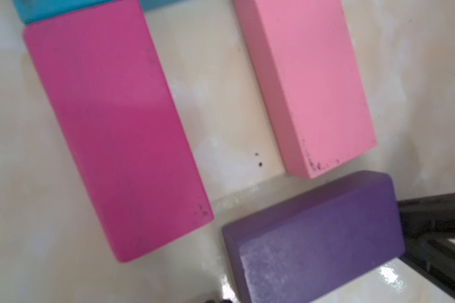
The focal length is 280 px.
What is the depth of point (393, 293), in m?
0.12
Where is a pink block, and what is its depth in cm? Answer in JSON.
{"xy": [289, 11], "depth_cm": 8.3}
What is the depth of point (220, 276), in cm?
9.8
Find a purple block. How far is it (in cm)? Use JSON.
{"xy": [306, 245], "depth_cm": 8.7}
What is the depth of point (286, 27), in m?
0.08
